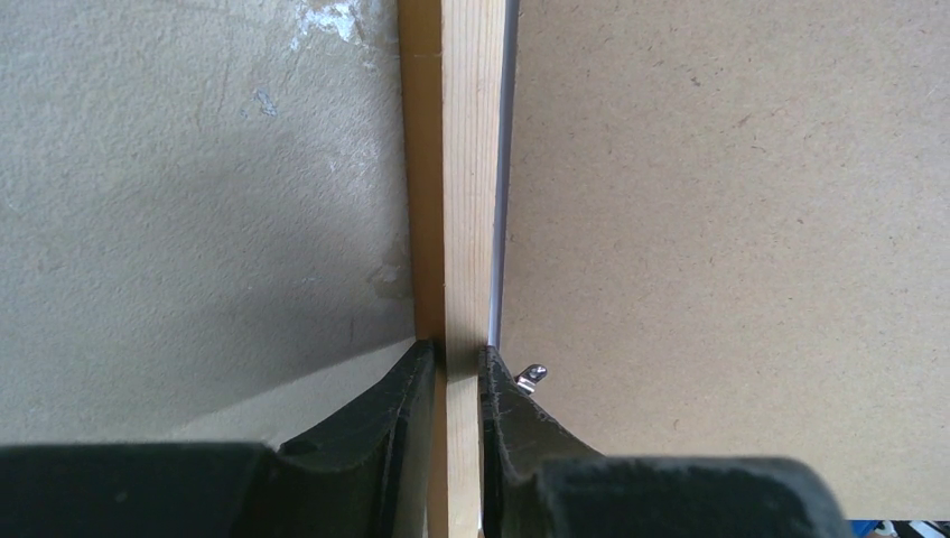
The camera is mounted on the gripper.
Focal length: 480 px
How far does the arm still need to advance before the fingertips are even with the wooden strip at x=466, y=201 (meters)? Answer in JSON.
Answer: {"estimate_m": 0.010}
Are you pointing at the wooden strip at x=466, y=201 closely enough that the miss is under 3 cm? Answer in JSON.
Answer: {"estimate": false}
